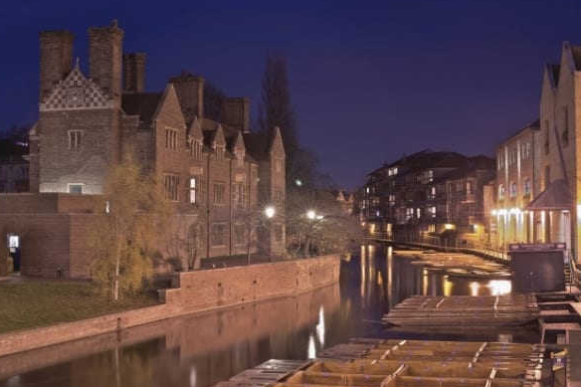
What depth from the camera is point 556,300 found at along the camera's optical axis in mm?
30332

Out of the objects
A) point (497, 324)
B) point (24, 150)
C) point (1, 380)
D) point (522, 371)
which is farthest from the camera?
point (24, 150)

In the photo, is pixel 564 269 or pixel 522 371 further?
pixel 564 269

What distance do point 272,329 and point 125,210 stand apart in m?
7.57

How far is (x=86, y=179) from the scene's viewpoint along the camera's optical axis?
127 ft

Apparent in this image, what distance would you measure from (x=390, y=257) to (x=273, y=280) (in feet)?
132

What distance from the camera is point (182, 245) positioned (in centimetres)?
3849

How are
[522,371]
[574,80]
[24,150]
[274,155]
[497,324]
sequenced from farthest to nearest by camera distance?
[24,150] → [274,155] → [574,80] → [497,324] → [522,371]

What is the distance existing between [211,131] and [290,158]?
59.4 ft

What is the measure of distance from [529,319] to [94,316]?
15.6m

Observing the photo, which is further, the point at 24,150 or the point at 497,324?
the point at 24,150

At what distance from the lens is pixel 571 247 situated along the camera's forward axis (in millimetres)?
37853

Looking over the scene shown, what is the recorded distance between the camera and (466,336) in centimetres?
2690

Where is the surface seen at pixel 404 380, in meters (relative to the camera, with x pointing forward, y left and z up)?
(16.36, -2.40, -3.95)

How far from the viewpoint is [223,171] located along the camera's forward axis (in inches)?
1909

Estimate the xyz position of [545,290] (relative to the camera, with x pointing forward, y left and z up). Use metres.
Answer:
(31.75, -10.45, -3.95)

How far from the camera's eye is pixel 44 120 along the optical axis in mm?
39648

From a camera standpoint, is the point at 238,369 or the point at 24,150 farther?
the point at 24,150

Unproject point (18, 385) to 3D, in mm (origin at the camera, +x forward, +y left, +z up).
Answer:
(20101, 7067, -4987)

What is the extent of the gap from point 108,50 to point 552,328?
2457cm

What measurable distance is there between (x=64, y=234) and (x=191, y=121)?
14813 millimetres

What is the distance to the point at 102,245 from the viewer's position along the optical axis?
3042cm

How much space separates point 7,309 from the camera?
25.2 metres
